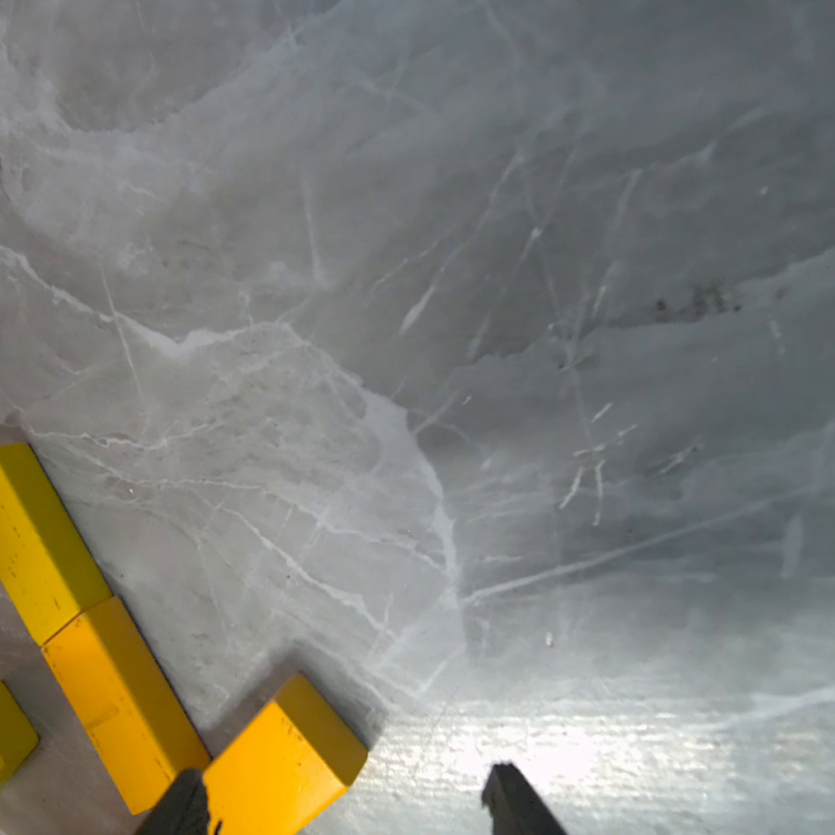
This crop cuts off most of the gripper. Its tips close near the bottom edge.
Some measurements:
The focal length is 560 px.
Which way to the shorter amber block located at (280, 773) from the tool tip, left or right? Answer in a sentence.
For alignment with the shorter amber block located at (280, 773), the direction of travel is left.
Tell me the distance from the camera to the shorter amber block located at (280, 773). Round it. Answer in a sentence.
Relative to the camera, the shorter amber block located at (280, 773) sits at a depth of 15 cm.
